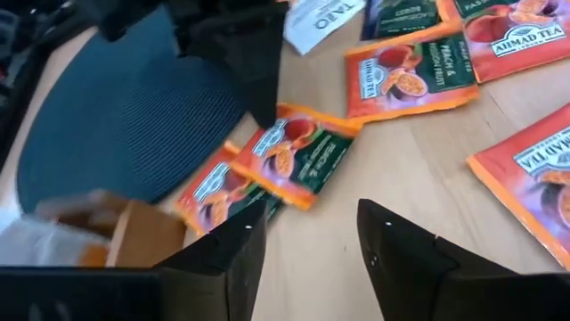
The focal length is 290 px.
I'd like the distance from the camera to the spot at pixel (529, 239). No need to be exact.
Approximately 13 cm.
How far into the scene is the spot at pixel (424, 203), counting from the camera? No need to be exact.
Approximately 15 cm.
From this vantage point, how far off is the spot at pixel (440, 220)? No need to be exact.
Approximately 15 cm.
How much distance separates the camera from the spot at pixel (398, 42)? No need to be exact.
Approximately 20 cm.
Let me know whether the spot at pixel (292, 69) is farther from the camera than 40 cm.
No.
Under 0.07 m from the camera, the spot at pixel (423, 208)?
No.
